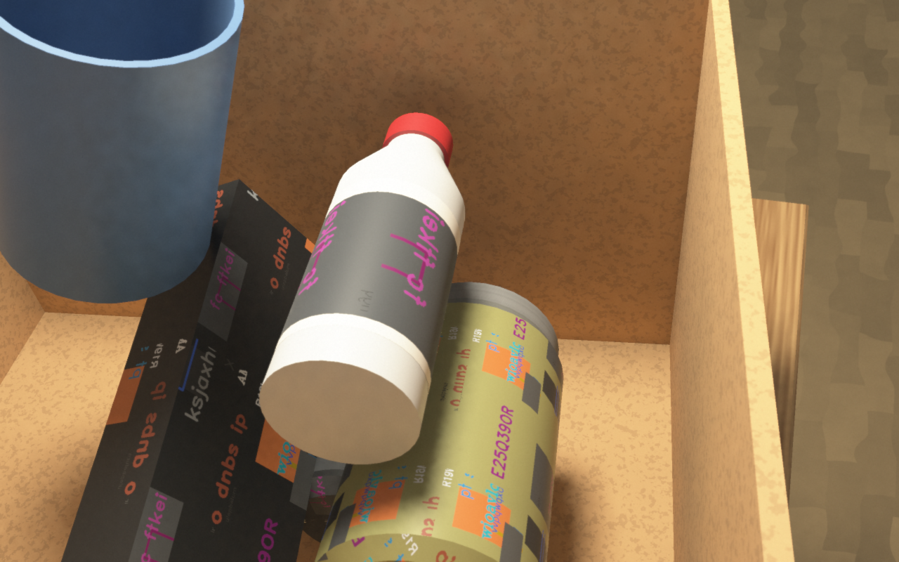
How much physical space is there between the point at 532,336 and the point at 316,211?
6.28 inches

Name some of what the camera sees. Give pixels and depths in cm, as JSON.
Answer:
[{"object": "jar", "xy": [466, 448], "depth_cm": 32.7}]

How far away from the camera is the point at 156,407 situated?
1.157 feet

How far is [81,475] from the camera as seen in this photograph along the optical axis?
19.53 inches

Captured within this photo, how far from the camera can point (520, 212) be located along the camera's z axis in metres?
0.469

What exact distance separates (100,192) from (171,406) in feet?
0.283

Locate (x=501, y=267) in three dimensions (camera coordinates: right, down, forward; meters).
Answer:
(0.028, -0.007, 0.499)

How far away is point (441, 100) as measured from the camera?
42.8 centimetres

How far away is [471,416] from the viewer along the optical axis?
1.114ft

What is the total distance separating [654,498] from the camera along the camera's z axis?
454 mm

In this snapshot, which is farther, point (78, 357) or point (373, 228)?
point (78, 357)

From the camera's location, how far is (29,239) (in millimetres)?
335

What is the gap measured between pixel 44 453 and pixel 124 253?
0.739 feet

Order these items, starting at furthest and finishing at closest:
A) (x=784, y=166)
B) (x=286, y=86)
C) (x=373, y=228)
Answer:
1. (x=784, y=166)
2. (x=286, y=86)
3. (x=373, y=228)

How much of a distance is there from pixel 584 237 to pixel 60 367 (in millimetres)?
321

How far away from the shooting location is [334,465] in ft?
1.342

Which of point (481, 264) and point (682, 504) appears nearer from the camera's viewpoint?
point (682, 504)

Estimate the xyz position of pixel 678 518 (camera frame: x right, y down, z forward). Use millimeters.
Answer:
(103, 107, 417)
